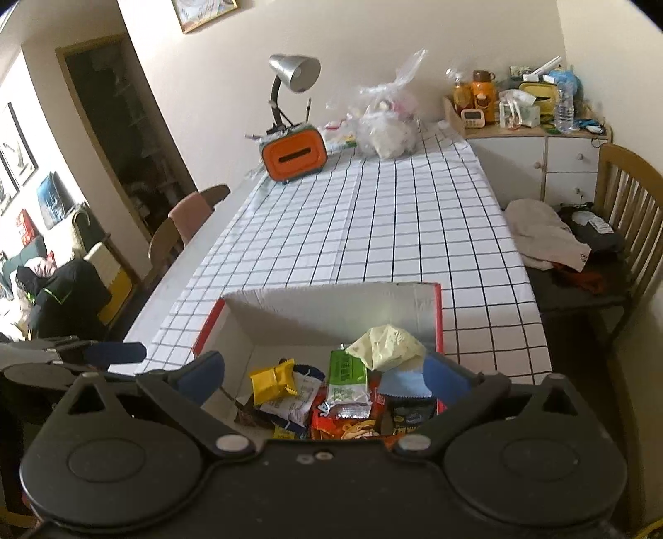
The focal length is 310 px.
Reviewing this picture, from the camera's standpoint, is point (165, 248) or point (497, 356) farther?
point (165, 248)

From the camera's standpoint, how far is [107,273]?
67.59 inches

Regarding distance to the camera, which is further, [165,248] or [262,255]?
[165,248]

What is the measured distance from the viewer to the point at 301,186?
86.5 centimetres

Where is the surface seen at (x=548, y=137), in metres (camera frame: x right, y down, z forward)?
(0.720, -0.469, 0.722)

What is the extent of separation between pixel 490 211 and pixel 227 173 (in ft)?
4.089

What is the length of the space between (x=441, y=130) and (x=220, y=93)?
3.060 feet

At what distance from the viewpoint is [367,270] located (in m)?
0.521

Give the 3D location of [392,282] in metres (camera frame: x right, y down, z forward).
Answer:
(0.071, 0.000, 0.325)

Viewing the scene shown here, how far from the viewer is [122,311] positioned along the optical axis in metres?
1.774

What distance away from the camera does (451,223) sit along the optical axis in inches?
21.66

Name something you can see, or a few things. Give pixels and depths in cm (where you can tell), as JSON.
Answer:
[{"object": "orange tissue box", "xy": [295, 155], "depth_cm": 85.7}, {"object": "red-edged cardboard box", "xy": [331, 297], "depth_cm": 36.1}, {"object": "cluttered white cabinet", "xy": [538, 153], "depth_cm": 77.0}, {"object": "clear plastic bag", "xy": [387, 126]}]

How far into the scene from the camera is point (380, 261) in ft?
1.735

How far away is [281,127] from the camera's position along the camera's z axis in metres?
0.886

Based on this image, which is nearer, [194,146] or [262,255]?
[262,255]

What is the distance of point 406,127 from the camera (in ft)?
2.555

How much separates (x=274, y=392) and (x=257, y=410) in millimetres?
44

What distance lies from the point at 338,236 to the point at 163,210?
341.8cm
